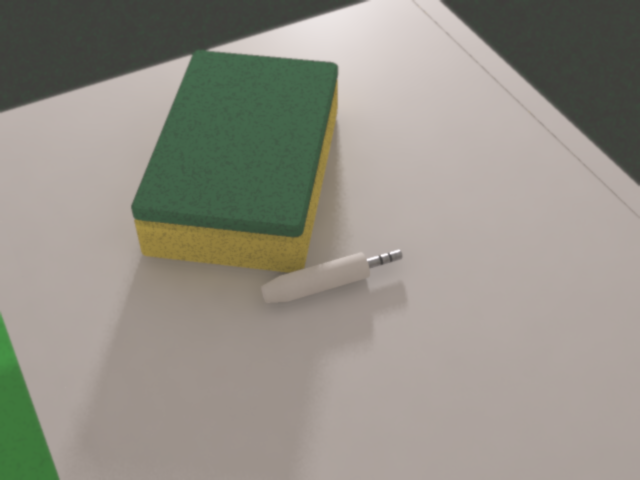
In this picture, how far from the camera is the sponge at (239,162)? (Unit: mm) Answer in JSON.

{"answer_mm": 318}

From this vantage point, how far off is the plug at (324,276)? (Unit: mm) Answer in JSON.

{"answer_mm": 305}

What is the depth value of the spot at pixel (233,155)? (Unit: mm) Answer in JSON.

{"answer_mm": 320}

Guess how far the spot at pixel (514,436) is from the lens. (Unit: mm) Answer in JSON.

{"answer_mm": 274}

I want to know how far the spot at pixel (137,92) is from the camera. (Unit: mm) Answer in JSON.

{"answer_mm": 385}

